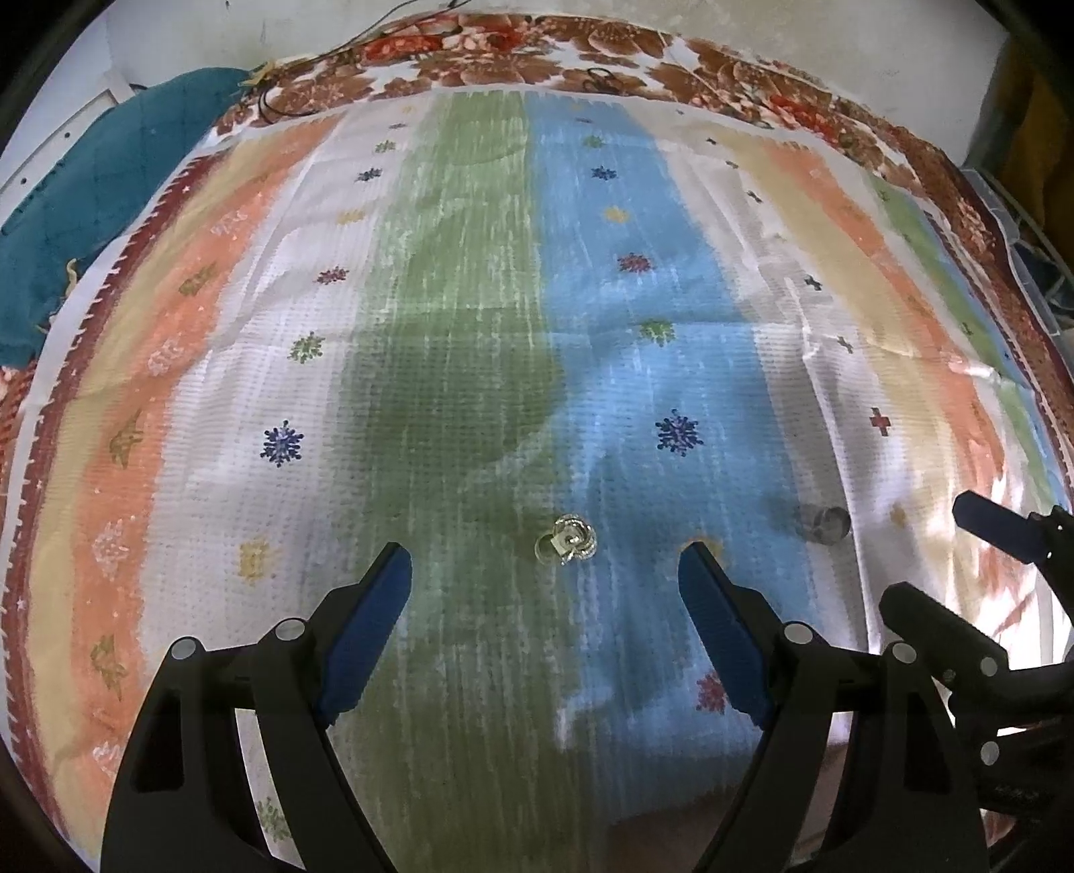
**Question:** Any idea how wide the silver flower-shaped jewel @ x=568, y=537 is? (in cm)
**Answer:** Around 2.5 cm

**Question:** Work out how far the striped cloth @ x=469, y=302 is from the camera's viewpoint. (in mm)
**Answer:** Around 211 mm

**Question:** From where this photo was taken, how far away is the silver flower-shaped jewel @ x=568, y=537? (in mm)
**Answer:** Around 162 mm

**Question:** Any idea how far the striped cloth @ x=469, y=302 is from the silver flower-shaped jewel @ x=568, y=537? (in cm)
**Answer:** Around 13.3 cm

